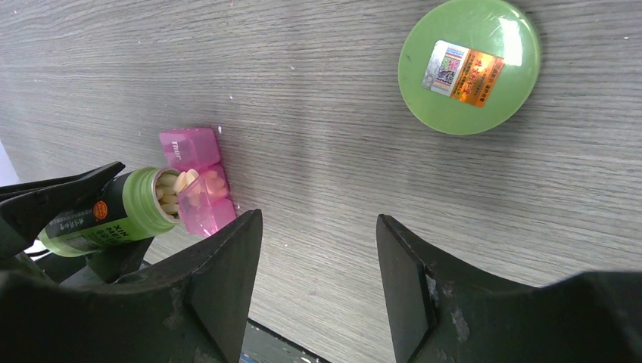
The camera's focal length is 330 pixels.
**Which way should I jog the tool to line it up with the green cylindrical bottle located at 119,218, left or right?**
Left.

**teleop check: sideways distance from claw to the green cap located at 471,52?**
Right: 5.6 cm.

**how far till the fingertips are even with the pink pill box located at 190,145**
Approx. 8.0 cm.

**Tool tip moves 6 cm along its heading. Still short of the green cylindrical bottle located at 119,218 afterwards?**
No.

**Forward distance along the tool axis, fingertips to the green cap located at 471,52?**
Approx. 2.8 cm.

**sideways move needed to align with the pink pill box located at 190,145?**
Left: 8.8 cm.

